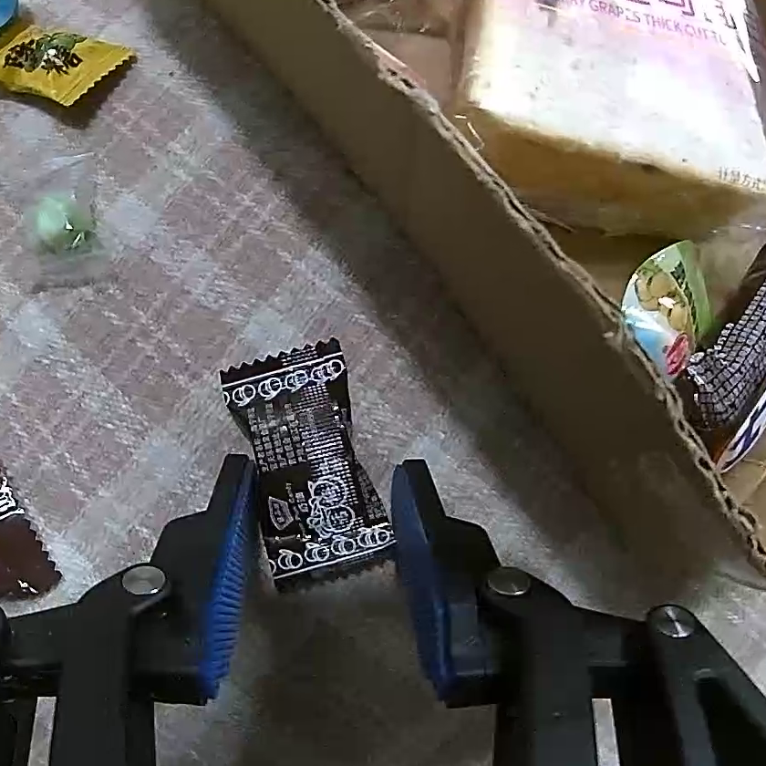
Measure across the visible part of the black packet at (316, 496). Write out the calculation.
Actual size ≈ 5.1 cm
Opposite edges: (277, 354), (338, 576)
Size in pixels = √((338 − 277)² + (576 − 354)²) = 230 px
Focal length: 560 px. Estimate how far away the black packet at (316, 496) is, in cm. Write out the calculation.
Depth = focal length × actual size / size in pixels = 560 × 5.1 / 230 = 12.4 cm
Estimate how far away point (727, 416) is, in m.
0.096
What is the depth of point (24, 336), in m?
0.131
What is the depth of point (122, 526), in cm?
12.3
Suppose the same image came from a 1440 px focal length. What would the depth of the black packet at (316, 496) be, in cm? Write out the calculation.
Depth = focal length × actual size / size in pixels = 1440 × 5.1 / 230 = 31.9 cm
